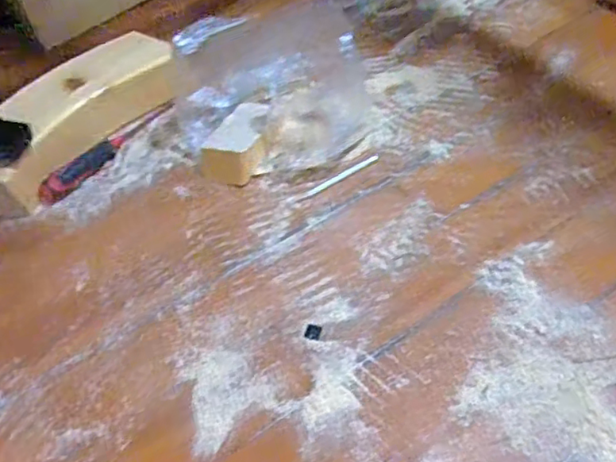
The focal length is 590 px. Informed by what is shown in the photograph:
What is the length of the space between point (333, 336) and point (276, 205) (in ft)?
0.637

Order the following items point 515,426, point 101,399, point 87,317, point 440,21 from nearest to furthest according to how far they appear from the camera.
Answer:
point 515,426 → point 101,399 → point 87,317 → point 440,21

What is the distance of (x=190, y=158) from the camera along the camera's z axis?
800 millimetres

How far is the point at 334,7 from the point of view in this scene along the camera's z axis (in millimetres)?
1004

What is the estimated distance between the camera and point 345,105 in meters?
0.782

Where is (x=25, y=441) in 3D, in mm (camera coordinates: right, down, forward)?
(-267, 199, 569)

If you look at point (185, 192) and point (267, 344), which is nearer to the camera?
point (267, 344)

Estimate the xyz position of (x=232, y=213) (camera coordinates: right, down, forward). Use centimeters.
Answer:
(-9.1, -2.2, 72.3)

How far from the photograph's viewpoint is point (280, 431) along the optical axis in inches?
21.51

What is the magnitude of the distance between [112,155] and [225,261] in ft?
0.820

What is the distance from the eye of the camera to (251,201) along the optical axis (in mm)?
730

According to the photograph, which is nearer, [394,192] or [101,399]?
[101,399]

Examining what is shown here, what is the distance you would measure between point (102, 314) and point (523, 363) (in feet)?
1.462

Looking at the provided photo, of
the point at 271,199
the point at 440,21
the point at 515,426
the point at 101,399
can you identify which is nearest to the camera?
the point at 515,426

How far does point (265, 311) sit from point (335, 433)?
0.152 metres

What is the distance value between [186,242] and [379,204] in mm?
234

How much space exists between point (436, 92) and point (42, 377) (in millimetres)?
610

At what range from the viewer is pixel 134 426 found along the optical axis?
569 mm

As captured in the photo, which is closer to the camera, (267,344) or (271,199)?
(267,344)

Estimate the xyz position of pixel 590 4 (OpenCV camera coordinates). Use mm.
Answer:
(461, -370, 935)

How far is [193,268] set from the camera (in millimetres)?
682

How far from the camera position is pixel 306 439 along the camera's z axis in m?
0.539

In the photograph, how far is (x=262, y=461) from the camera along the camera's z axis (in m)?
0.531
